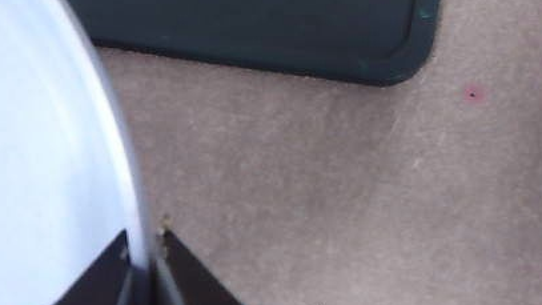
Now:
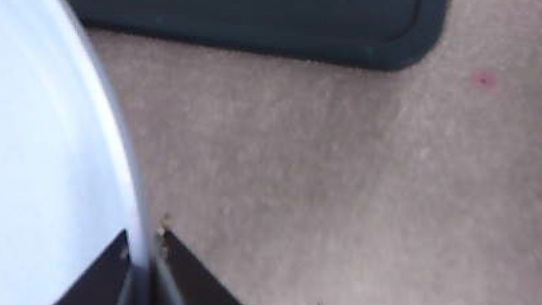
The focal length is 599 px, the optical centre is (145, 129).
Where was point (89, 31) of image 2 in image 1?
[99, 48]
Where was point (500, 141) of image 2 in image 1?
[488, 151]
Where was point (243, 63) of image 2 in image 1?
[244, 78]
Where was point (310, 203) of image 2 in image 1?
[310, 210]
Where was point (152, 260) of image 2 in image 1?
on the gripper
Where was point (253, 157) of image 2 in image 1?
[255, 167]
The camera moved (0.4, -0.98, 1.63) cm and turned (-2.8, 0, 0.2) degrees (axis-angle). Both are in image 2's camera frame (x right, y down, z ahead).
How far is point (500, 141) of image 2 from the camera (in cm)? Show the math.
Match in image 1: (488, 151)
Lens distortion: small
Without the rotation = (488, 151) rotated by (2.8, 0, -0.2) degrees = (488, 121)
Parallax in y = 121 − 141 = -20 px
Pixels from centre = 121 − 129 = -8 px
Depth = (focal length × move down − pixels from centre × move ahead) / parallax = (599 × (-0.98) − (-8) × 1.63) / (-20) = (-587.02 − (-13.04)) / (-20) = -573.98 / (-20) = 28.7 cm
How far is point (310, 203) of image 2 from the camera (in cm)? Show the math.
Match in image 1: (310, 210)
Lens distortion: small
Without the rotation = (310, 210) rotated by (2.8, 0, -0.2) degrees = (309, 180)
Parallax in y = 180 − 203 = -23 px
Pixels from centre = 180 − 129 = 51 px
Depth = (focal length × move down − pixels from centre × move ahead) / parallax = (599 × (-0.98) − 51 × 1.63) / (-23) = (-587.02 − 83.13) / (-23) = -670.15 / (-23) = 29.1 cm
